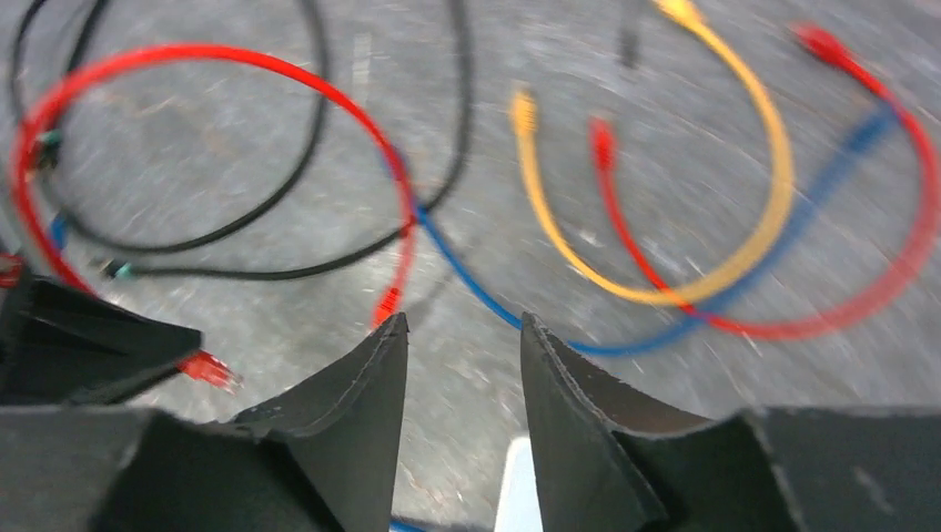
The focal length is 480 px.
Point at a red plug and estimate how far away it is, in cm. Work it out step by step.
Location: (818, 41)
Edges: (794, 24), (847, 62)
Apparent span = √((847 - 794)² + (62 - 24)²) = 65 px
Real span ≈ 4.3 cm
Depth = focal length · real span / apparent span = 480 · 4.3 / 65 = 31.8 cm
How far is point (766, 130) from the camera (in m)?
0.325
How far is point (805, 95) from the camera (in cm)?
32.3
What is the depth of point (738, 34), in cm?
33.4
